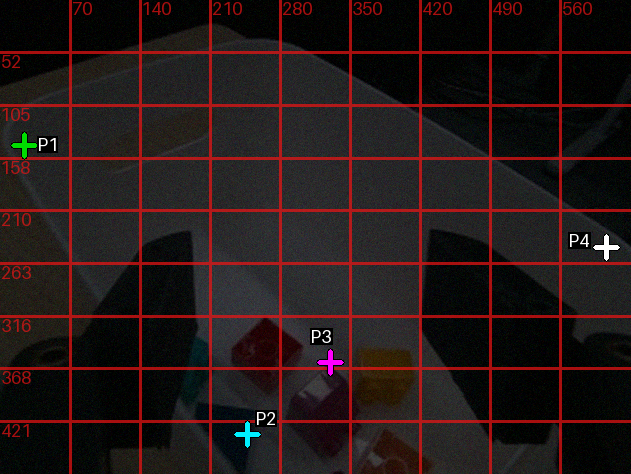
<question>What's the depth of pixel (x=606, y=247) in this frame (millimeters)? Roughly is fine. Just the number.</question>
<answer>204</answer>
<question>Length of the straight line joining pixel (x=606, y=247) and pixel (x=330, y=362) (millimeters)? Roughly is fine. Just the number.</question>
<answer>170</answer>
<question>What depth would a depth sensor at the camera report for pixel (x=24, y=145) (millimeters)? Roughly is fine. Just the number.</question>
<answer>206</answer>
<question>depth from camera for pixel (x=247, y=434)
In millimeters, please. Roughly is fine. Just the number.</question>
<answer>242</answer>
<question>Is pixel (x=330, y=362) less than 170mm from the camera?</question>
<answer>no</answer>
